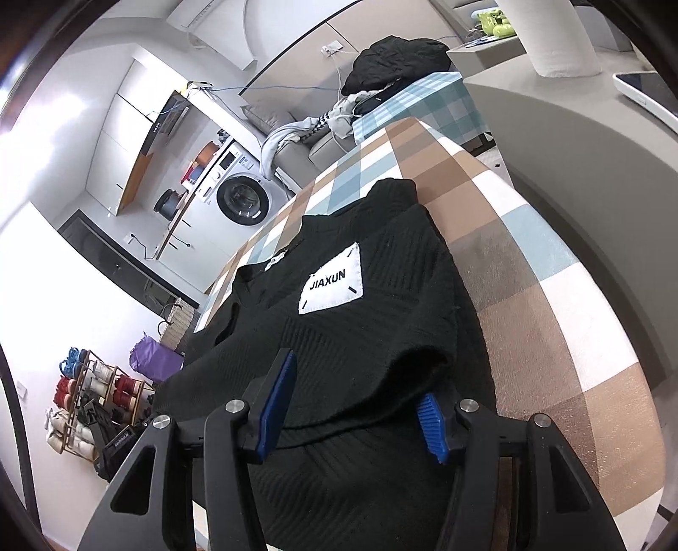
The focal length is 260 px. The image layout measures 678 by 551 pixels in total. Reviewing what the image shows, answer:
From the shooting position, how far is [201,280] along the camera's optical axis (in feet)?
9.702

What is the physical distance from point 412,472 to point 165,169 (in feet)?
11.862

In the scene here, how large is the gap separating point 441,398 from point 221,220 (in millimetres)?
2712

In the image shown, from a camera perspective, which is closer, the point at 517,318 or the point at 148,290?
the point at 517,318

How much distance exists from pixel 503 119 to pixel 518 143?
3.3 cm

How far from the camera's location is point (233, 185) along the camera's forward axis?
2.002 meters

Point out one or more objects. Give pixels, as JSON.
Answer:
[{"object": "shoe rack", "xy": [99, 387]}, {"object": "sweater", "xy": [360, 339]}]

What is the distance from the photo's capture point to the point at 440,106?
2.690 feet

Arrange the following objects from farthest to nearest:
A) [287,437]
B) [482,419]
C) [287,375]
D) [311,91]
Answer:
[311,91], [287,437], [287,375], [482,419]

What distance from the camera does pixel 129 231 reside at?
8.145 ft

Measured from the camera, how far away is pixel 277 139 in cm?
162.3

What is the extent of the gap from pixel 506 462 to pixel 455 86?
46.95 inches

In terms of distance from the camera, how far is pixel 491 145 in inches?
35.83

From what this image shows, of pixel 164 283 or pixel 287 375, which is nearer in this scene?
pixel 287 375

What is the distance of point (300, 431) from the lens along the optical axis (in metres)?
0.143

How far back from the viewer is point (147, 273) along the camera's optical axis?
2.605 metres

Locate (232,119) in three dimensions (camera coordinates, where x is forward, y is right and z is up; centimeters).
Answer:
(163.3, -96.0, 144.2)

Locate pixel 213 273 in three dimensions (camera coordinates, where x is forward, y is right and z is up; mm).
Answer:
(2878, -1659, 249)
